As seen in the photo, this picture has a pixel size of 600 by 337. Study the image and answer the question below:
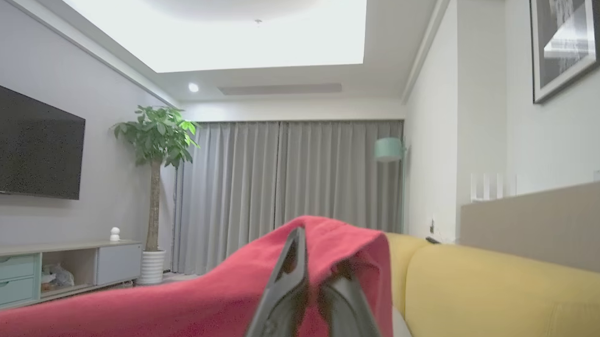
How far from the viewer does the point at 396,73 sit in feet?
10.64

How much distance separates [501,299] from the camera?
538mm

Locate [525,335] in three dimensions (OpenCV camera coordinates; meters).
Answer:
(0.371, 0.271, 0.436)

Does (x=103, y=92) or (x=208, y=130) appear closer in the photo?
(x=103, y=92)

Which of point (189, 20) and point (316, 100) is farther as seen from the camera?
point (316, 100)

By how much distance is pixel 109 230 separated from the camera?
9.640 feet

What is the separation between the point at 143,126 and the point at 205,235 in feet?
4.88

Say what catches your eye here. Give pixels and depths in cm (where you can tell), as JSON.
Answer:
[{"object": "red cloth", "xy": [103, 334]}, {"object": "low cabinet", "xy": [11, 273], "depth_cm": 174.8}, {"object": "potted plant", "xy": [155, 139], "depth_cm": 324.7}, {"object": "yellow sofa", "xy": [529, 309], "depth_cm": 45.7}]

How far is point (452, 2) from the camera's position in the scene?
200.6 centimetres

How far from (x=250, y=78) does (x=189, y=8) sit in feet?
3.56

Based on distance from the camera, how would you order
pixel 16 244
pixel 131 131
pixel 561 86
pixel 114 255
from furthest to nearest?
pixel 131 131
pixel 114 255
pixel 16 244
pixel 561 86

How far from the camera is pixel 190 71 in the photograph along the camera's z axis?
3.50 m

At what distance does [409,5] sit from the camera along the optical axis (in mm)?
2329

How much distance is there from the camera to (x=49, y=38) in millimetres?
2538

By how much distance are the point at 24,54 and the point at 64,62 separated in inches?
13.13

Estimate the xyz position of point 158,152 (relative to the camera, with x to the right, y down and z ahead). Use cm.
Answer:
(-153.6, -16.7, 334.8)

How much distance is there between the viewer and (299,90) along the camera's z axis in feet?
12.54

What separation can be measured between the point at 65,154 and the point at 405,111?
343.2 centimetres
